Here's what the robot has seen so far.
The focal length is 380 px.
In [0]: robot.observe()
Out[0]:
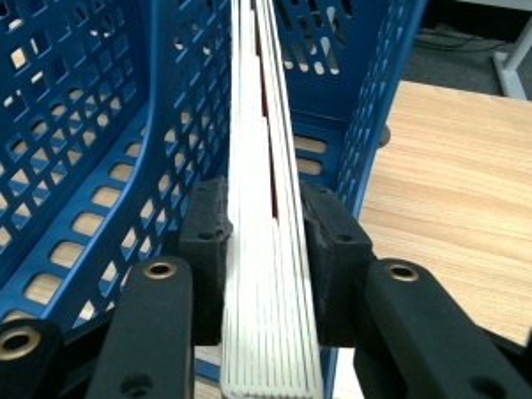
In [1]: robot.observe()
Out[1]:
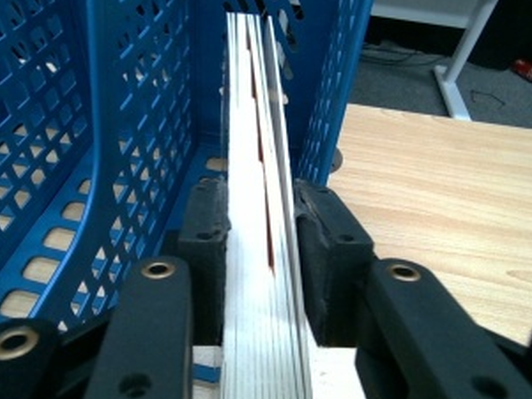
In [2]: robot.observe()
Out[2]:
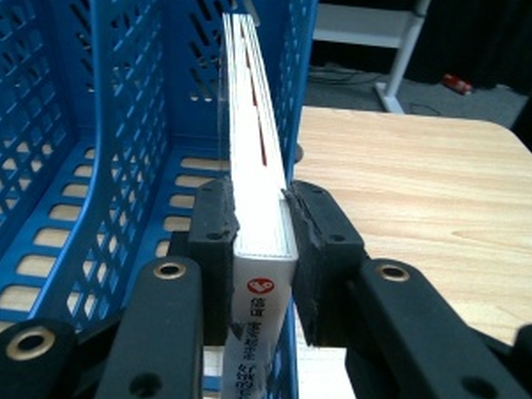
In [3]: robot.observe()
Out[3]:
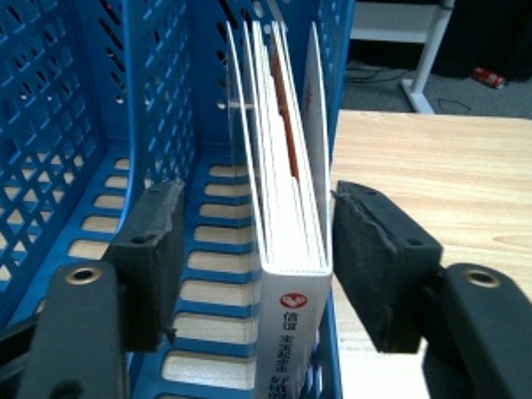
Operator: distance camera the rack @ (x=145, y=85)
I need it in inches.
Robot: 6.7
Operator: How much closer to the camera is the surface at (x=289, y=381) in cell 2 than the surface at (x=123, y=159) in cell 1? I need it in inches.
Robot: 2.5
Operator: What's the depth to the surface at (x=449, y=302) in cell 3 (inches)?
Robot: 2.8
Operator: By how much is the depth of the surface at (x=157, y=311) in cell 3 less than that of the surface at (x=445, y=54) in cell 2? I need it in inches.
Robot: 73.6
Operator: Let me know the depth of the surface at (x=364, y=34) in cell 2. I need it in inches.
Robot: 63.9
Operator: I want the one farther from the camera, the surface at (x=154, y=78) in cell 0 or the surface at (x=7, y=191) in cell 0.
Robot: surface at (x=7, y=191) in cell 0
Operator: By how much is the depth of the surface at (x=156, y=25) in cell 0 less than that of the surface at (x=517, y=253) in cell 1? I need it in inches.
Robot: 5.8
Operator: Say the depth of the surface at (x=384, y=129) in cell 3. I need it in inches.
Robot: 15.2
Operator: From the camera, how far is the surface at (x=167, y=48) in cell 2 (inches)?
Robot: 10.6
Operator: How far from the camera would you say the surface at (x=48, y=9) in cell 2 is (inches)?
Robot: 9.7
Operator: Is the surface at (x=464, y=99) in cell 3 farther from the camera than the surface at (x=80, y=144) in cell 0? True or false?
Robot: true
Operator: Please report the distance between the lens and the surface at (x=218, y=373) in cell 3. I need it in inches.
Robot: 7.9
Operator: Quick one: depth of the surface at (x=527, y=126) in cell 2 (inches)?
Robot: 47.6
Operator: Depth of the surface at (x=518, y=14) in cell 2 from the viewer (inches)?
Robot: 72.5
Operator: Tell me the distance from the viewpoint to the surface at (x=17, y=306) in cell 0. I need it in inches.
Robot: 7.6
